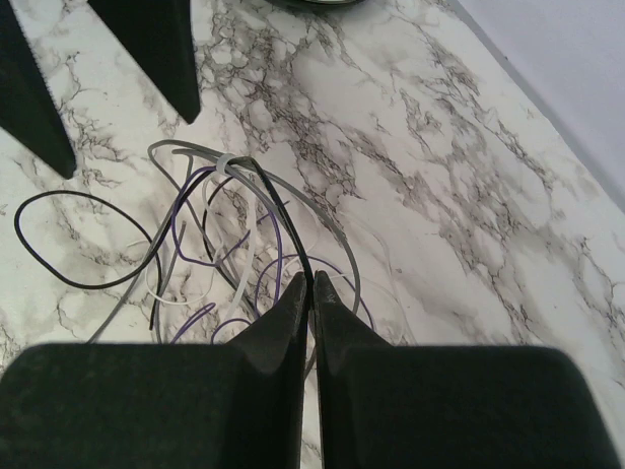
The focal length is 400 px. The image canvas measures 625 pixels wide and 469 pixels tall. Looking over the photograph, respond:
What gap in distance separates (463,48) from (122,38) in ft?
1.51

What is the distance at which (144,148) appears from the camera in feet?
1.23

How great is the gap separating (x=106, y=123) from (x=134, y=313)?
0.625 feet

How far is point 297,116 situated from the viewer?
0.42m

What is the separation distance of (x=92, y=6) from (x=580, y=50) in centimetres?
51.4

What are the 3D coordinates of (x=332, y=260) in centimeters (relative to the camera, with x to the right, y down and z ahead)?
(1.8, 2.3, 35.6)

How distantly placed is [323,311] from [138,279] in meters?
0.26

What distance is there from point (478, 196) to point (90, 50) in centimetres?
43.4

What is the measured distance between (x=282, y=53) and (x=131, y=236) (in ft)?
0.88

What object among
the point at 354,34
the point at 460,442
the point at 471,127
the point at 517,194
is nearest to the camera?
the point at 460,442

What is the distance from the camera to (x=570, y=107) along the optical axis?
1.601ft

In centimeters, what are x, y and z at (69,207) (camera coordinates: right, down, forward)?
(-20.6, -2.3, 33.9)

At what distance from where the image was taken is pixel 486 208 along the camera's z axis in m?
0.41

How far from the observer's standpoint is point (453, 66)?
495mm

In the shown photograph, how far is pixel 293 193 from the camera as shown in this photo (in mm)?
379

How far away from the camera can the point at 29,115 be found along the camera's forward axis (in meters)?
0.13

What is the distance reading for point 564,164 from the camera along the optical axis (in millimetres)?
453

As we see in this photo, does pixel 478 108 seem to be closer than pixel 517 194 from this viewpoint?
No

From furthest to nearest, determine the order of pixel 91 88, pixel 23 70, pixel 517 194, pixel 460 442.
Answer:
pixel 517 194, pixel 91 88, pixel 23 70, pixel 460 442

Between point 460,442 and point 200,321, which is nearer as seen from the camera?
point 460,442

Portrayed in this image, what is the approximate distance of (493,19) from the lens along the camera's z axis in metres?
0.55

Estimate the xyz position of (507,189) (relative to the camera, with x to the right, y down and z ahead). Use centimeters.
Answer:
(21.0, -4.9, 42.4)

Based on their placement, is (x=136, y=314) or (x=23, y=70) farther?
(x=136, y=314)
